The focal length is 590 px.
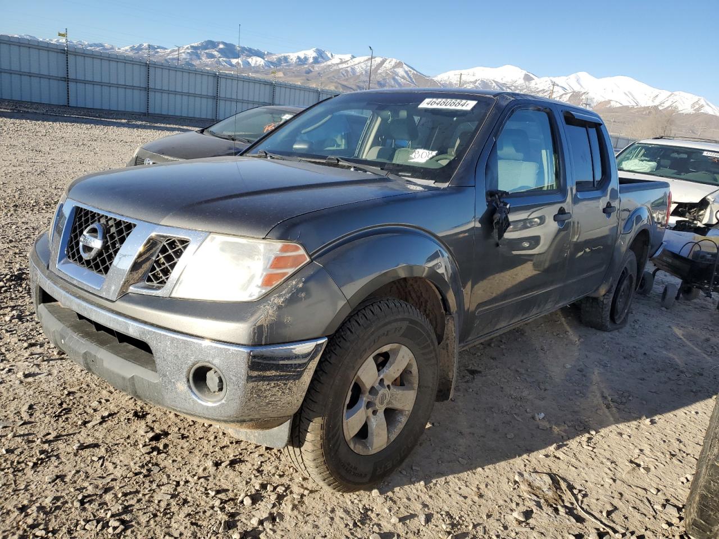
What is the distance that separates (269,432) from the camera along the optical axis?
2.36 m

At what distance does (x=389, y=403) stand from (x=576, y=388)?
2017mm

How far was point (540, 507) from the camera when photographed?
2.74 m

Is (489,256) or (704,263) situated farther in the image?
(704,263)

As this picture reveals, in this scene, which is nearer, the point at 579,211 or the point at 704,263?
the point at 579,211

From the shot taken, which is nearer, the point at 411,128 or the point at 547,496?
the point at 547,496

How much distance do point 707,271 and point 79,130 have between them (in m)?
16.6

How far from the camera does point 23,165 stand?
9906 mm

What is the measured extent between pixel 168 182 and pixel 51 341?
35.0 inches

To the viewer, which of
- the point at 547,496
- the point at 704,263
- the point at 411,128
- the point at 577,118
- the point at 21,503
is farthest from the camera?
the point at 704,263

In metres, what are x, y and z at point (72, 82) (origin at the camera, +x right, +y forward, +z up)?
(-11.94, 24.48, 7.76)

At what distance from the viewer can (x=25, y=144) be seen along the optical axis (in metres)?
12.5

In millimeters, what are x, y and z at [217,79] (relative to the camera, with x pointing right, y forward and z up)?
(-7091, 29469, 9507)

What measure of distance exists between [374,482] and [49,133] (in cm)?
1540

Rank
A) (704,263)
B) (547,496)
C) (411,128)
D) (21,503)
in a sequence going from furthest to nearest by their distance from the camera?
1. (704,263)
2. (411,128)
3. (547,496)
4. (21,503)

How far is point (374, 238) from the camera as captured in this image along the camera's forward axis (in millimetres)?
2439

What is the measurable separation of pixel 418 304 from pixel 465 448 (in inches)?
34.0

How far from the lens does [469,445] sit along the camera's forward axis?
3.18m

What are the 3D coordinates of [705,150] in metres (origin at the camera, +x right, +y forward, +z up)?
(5.53, 9.43, 1.91)

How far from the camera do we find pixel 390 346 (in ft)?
8.39

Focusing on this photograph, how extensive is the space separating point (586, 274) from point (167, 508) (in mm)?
3265

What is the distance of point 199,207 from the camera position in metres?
2.30

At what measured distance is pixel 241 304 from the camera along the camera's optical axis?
6.94ft
